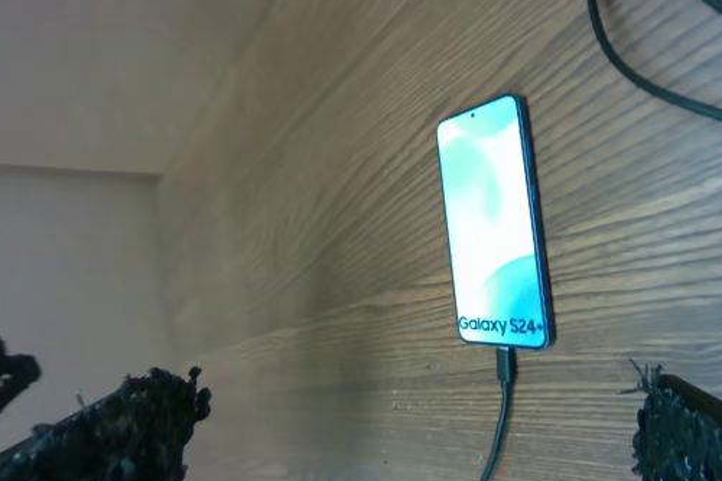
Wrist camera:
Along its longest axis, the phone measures 15.8 centimeters.
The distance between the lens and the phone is 30.1 centimeters.
